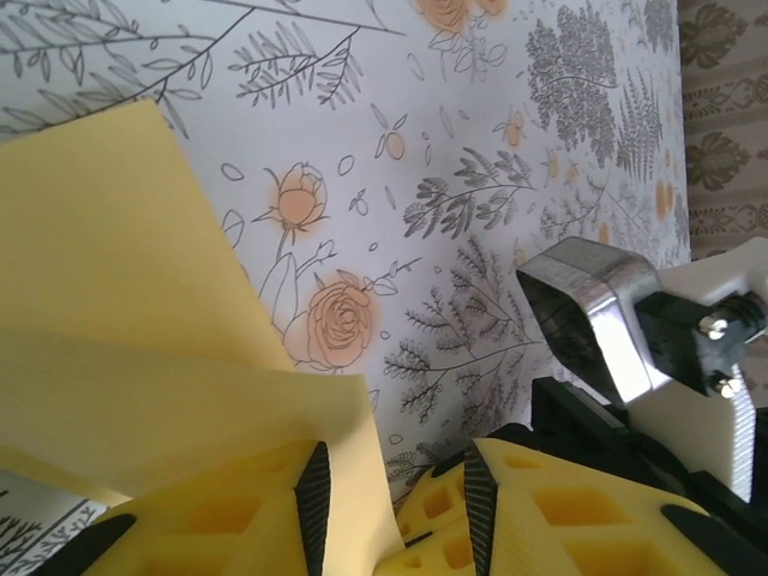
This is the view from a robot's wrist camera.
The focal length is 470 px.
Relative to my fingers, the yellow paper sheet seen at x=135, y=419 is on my left.
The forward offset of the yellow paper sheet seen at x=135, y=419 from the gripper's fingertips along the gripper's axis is 0.6 centimeters.
